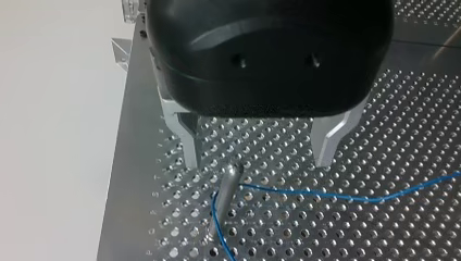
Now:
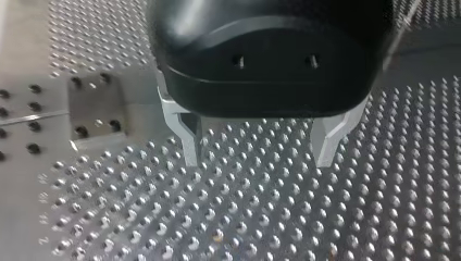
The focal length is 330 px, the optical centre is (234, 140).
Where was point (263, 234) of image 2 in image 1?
[286, 130]
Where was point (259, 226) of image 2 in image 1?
[285, 125]
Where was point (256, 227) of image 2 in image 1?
[283, 125]
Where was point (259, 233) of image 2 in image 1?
[284, 129]
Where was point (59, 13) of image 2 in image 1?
out of view
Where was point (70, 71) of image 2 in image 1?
out of view
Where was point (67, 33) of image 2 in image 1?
out of view
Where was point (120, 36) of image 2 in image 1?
out of view
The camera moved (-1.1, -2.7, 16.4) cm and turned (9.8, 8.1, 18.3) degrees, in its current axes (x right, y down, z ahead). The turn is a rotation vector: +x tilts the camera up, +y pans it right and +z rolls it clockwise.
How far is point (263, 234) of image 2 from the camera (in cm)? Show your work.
Match in image 1: (286, 130)
Lens distortion: small
Corrected for the turn = (286, 130) rotated by (-9.8, -8.1, -18.3) degrees = (243, 177)
Parallax in y = 177 - 234 = -57 px
Pixels from centre = 177 - 140 = 37 px
Depth = (focal length * move down - pixels from centre * move ahead) / parallax = (330 * (-2.7) - 37 * 16.4) / (-57) = (-891 - 606.8) / (-57) = -1497.8 / (-57) = 26.3 cm
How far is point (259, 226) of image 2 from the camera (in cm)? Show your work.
Match in image 1: (285, 125)
Lens distortion: small
Corrected for the turn = (285, 125) rotated by (-9.8, -8.1, -18.3) degrees = (240, 173)
Parallax in y = 173 - 226 = -53 px
Pixels from centre = 173 - 140 = 33 px
Depth = (focal length * move down - pixels from centre * move ahead) / parallax = (330 * (-2.7) - 33 * 16.4) / (-53) = (-891 - 541.2) / (-53) = -1432.2 / (-53) = 27.0 cm
